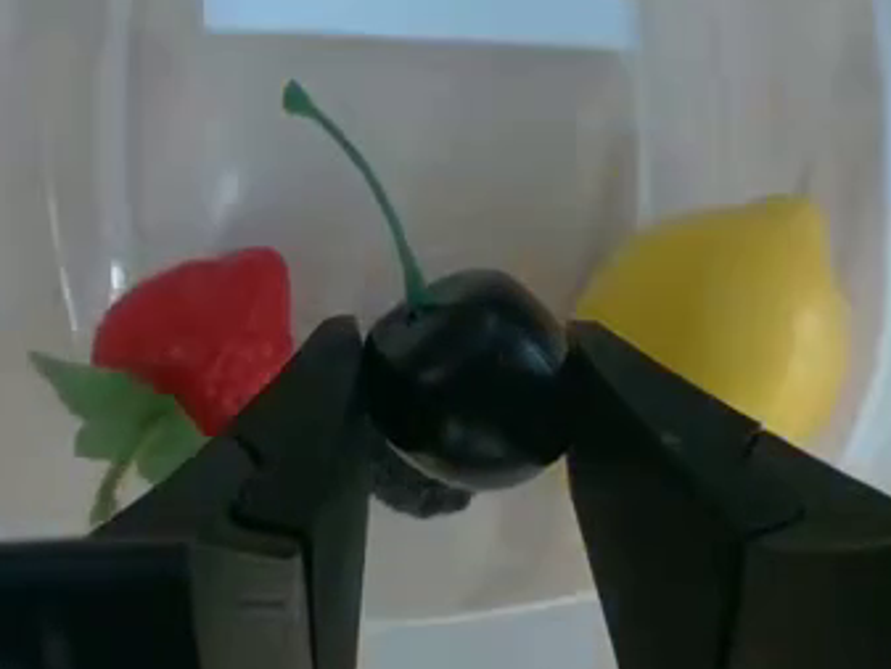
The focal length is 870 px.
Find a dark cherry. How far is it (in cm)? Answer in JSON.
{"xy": [461, 374], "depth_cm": 9.3}
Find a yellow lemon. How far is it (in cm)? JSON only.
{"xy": [725, 334], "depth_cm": 13.2}
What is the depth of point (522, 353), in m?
0.09
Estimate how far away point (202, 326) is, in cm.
12.4
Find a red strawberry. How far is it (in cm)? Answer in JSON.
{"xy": [196, 334], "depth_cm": 12.3}
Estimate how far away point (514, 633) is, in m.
0.17
